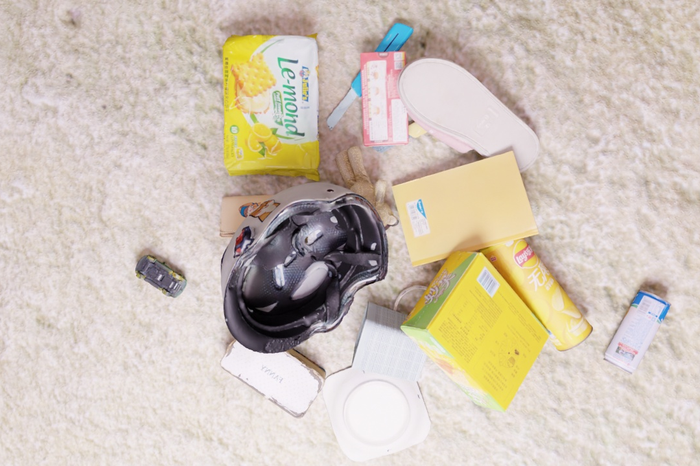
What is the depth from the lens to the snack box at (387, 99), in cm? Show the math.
Opposite edges: (382, 52), (386, 146)
Actual size across the line of sight ≈ 15.7 cm
Size in pixels = √((386 - 382)² + (146 - 52)²) = 94 px
Focal length ≈ 590 px
Depth = focal length × actual size / size in pixels = 590 × 15.7 / 94 = 98.5 cm
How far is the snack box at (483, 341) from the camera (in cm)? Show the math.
Opposite edges: (431, 281), (526, 376)
Actual size across the line of sight ≈ 20.9 cm
Size in pixels = √((526 - 431)² + (376 - 281)²) = 134 px
Depth = focal length × actual size / size in pixels = 590 × 20.9 / 134 = 92.0 cm
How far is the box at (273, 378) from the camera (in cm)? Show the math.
Opposite edges: (231, 341), (315, 398)
Actual size across the line of sight ≈ 17.1 cm
Size in pixels = √((315 - 231)² + (398 - 341)²) = 102 px
Depth = focal length × actual size / size in pixels = 590 × 17.1 / 102 = 98.9 cm
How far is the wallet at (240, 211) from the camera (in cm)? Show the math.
Opposite edges: (221, 237), (263, 195)
Actual size across the line of sight ≈ 9.9 cm
Size in pixels = √((263 - 221)² + (237 - 195)²) = 59 px
Depth = focal length × actual size / size in pixels = 590 × 9.9 / 59 = 99.0 cm
